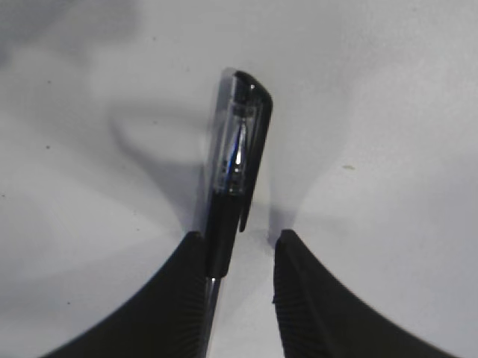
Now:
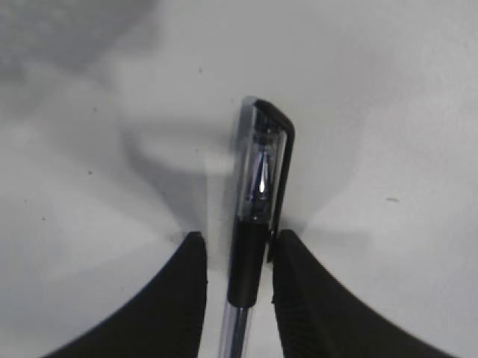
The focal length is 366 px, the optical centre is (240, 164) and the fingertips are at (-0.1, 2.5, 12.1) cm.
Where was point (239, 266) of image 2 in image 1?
[214, 238]
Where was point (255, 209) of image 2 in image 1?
[231, 181]
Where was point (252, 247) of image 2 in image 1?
[227, 219]
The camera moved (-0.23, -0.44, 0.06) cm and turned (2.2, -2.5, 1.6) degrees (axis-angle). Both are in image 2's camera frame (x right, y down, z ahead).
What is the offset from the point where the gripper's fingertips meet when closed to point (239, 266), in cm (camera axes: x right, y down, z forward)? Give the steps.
In image 1: (214, 238)
Lens distortion: small
Without the rotation = (214, 238) rotated by (-2.2, 2.5, -1.6) degrees = (232, 253)
Shift in y = 253 - 266 = -13 px
Pixels from centre = 253 - 164 = 89 px
Depth = (focal length * move down - pixels from centre * move ahead) / shift = (366 * (-0.44) - 89 * 0.06) / (-13) = (-161.04 - 5.34) / (-13) = -166.38 / (-13) = 12.8 cm
Right of the camera = (x - centre x) * depth / focal length = (239 - 240) * 12.8 / 366 = 0.0 cm
Down from the camera = (y - centre y) * depth / focal length = (266 - 164) * 12.8 / 366 = 3.6 cm
From the fingertips = (right, down, depth) - fingertips = (0.0, 3.6, 12.8) - (-0.1, 2.5, 12.1) = (0.1, 1.1, 0.7) cm
Between the fingers? maybe
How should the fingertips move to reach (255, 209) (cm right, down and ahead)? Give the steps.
In image 1: (231, 181)
Lens distortion: small
Without the rotation = (231, 181) rotated by (-2.2, 2.5, -1.6) degrees = (248, 195)
Shift in y = 195 - 209 = -14 px
Pixels from centre = 195 - 164 = 31 px
Depth = (focal length * move down - pixels from centre * move ahead) / shift = (366 * (-0.44) - 31 * 0.06) / (-14) = (-161.04 - 1.86) / (-14) = -162.9 / (-14) = 11.6 cm
Right of the camera = (x - centre x) * depth / focal length = (255 - 240) * 11.6 / 366 = 0.5 cm
Down from the camera = (y - centre y) * depth / focal length = (209 - 164) * 11.6 / 366 = 1.4 cm
From the fingertips = (right, down, depth) - fingertips = (0.5, 1.4, 11.6) - (-0.1, 2.5, 12.1) = (0.6, -1.1, -0.5) cm
Between the fingers? maybe
